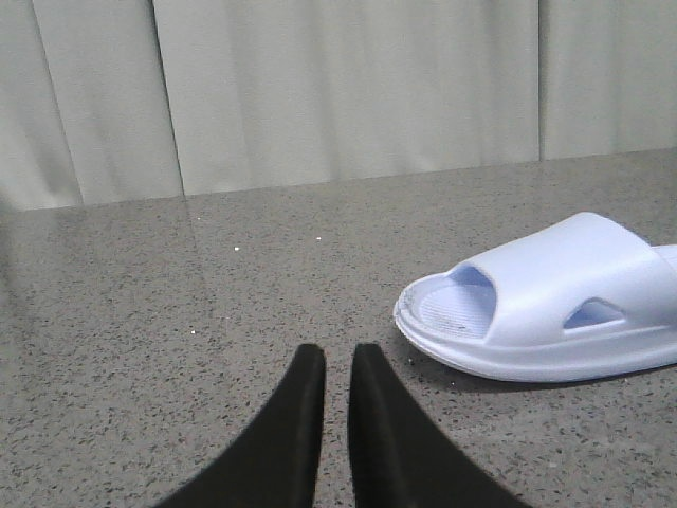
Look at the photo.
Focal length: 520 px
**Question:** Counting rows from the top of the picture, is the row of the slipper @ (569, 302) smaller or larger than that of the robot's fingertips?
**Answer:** smaller

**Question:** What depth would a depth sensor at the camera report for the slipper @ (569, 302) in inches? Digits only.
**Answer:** 9.8

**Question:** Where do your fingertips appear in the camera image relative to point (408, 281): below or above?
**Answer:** below

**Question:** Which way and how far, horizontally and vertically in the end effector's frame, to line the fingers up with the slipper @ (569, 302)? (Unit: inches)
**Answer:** right: 4.4, down: 1.8

